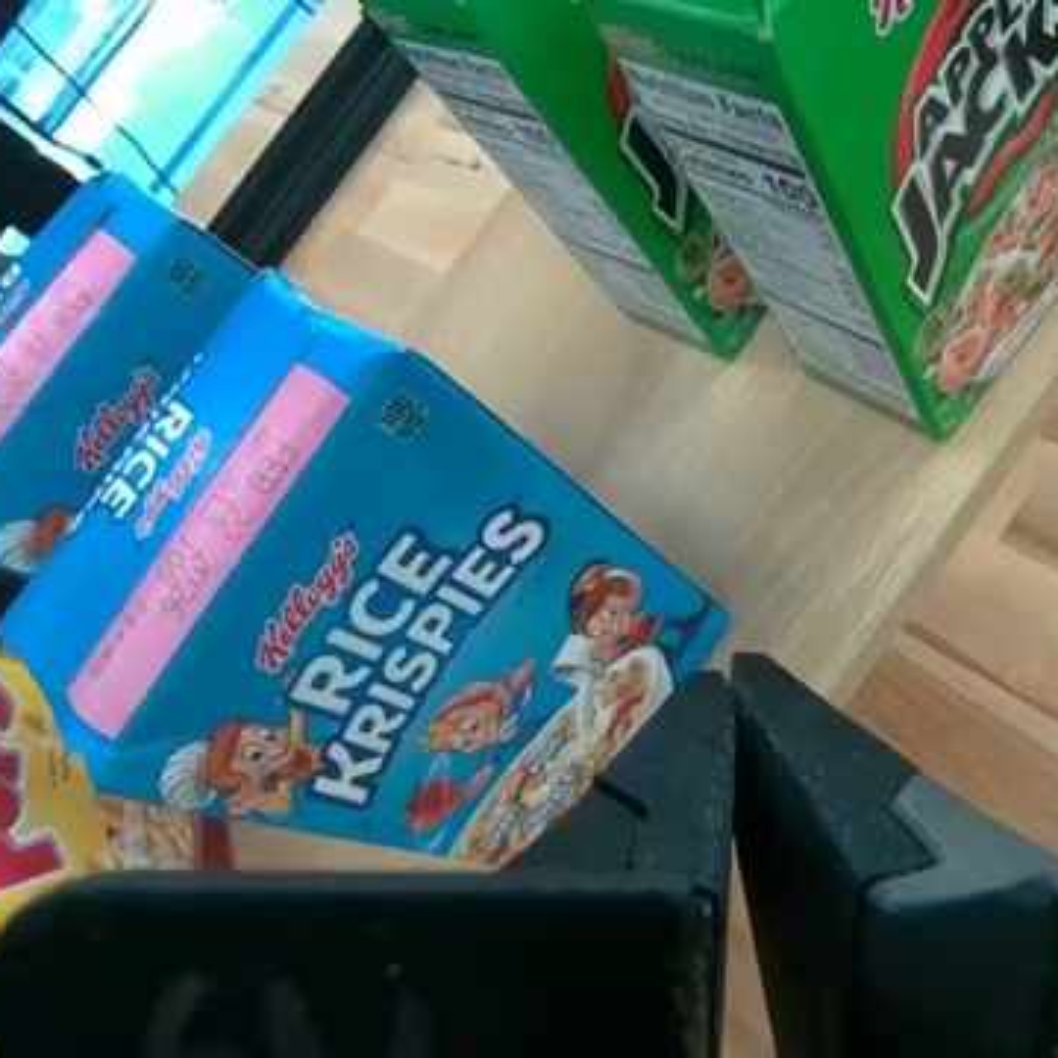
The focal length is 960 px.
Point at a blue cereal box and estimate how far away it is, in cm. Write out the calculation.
Position in the image: (354, 633)
Opposite edges: (204, 811), (513, 433)
Size in the image = sqrt((513 - 204)^2 + (811 - 433)^2) = 488 px
Real size: about 7.1 cm
Depth = focal length * real size / size in the image = 960 * 7.1 / 488 = 14.0 cm
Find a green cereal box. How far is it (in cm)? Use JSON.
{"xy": [894, 130], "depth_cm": 14.8}
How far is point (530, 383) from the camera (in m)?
0.286
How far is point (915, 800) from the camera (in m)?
0.069
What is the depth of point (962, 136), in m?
0.159
